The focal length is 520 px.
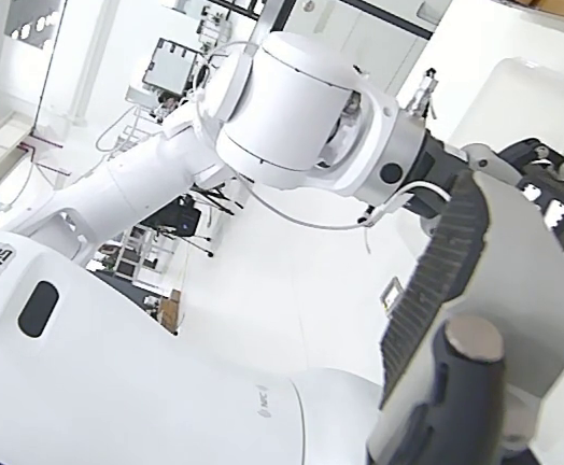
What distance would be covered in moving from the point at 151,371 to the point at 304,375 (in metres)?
0.183

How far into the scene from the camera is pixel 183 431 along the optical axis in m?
0.434

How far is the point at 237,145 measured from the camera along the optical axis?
1.238 feet

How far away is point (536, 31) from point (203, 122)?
17.47 inches

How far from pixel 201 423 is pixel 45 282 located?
7.25 inches

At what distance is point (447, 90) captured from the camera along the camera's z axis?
77.4cm

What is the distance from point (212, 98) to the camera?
0.381 meters

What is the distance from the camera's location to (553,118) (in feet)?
1.814

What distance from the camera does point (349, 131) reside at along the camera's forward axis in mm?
379

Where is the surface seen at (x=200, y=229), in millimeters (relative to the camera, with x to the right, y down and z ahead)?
(-801, -6, 4681)

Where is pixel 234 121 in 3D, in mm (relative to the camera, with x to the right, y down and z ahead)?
(-40, -80, 376)

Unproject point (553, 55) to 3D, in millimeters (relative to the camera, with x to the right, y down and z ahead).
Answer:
(289, -190, 583)

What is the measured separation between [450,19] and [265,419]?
665 millimetres

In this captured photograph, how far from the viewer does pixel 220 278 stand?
14.751 ft

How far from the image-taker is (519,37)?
0.648 meters

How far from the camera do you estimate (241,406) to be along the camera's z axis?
484 millimetres
